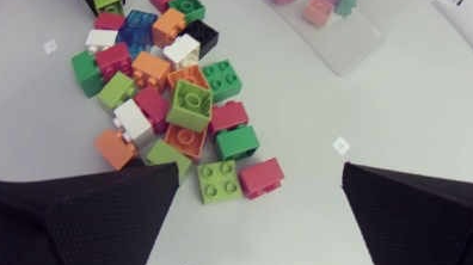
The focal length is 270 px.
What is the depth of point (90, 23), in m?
0.267
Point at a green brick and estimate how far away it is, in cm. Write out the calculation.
Position in the image: (217, 174)
Opposite edges: (199, 185), (237, 178)
Size in pixels = √((237 − 199)² + (185 − 178)²) = 39 px
Real size ≈ 3.1 cm
Depth = focal length × real size ÷ size in pixels = 270 × 3.1 ÷ 39 = 21.5 cm
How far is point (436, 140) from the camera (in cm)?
31.4
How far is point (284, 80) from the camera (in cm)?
29.4
